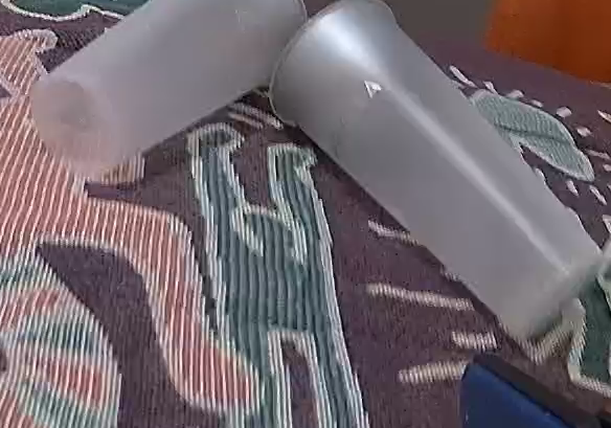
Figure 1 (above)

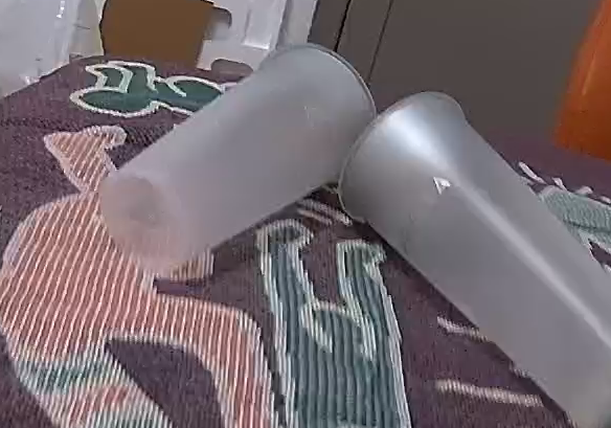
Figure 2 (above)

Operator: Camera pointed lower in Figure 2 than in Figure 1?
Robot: No
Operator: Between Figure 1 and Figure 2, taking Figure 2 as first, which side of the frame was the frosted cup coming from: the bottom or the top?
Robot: The bottom
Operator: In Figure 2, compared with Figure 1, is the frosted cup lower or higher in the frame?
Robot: Lower
